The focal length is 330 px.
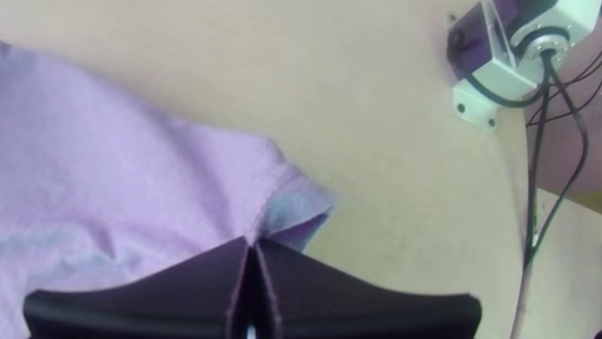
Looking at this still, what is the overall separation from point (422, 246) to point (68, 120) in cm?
25.4

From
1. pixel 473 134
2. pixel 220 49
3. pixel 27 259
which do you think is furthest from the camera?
pixel 473 134

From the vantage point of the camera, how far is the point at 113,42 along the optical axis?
0.627ft

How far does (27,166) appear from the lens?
15.9cm

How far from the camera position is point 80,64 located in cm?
18.2

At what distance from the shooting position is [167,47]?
0.201m

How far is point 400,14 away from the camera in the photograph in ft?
0.864

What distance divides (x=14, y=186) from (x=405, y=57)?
0.303 m

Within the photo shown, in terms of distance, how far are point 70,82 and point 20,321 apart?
163 mm

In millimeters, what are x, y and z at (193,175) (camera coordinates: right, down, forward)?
(-60, 3, 181)

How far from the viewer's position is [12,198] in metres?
0.151

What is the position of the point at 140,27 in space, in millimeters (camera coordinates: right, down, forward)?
(-110, -100, 198)

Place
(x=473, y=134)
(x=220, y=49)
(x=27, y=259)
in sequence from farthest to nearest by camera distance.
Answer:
(x=473, y=134), (x=220, y=49), (x=27, y=259)

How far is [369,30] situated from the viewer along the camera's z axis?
0.249m

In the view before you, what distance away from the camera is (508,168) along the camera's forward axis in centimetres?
26.5

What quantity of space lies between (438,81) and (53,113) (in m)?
0.291

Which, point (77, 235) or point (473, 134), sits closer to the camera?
point (77, 235)

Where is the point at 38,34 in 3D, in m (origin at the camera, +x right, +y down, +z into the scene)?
(-0.192, -0.102, 0.175)

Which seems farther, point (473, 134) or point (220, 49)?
point (473, 134)

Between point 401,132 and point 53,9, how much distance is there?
28.3 cm

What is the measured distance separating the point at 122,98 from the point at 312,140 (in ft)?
0.408

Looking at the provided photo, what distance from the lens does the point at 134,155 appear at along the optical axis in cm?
17.6

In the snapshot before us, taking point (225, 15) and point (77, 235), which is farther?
point (225, 15)
